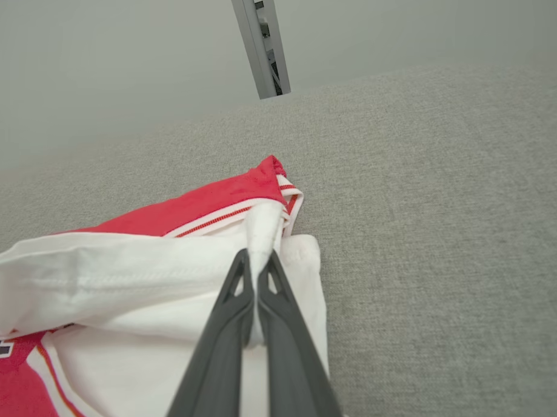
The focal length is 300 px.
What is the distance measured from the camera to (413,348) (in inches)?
4.71

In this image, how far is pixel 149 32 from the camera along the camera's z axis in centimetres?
54.7

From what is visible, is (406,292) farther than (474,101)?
No

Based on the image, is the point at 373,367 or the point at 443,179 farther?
the point at 443,179

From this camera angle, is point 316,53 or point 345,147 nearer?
point 345,147

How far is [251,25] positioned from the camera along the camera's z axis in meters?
0.549

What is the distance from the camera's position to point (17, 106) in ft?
2.079

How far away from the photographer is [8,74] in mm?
586

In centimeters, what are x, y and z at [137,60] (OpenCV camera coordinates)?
(-27.6, -28.9, 57.7)

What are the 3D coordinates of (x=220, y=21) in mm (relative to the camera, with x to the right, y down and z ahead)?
(-104, -330, 539)

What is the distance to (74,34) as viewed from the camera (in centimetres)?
54.3

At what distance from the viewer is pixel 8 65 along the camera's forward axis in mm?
575

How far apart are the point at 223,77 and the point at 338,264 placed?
55.2 cm

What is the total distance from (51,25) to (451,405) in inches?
30.23

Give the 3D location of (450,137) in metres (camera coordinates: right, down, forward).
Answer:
(0.113, -0.047, 0.210)

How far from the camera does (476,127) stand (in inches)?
8.37

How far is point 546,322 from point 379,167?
0.115 meters

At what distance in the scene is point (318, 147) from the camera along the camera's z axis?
233mm

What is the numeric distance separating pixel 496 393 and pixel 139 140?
355 mm

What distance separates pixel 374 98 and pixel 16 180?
0.418 m

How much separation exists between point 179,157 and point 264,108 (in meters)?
0.105

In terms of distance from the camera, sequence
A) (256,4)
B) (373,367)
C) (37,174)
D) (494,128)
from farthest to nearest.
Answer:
(256,4), (37,174), (494,128), (373,367)

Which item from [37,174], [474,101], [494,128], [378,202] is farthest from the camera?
[37,174]
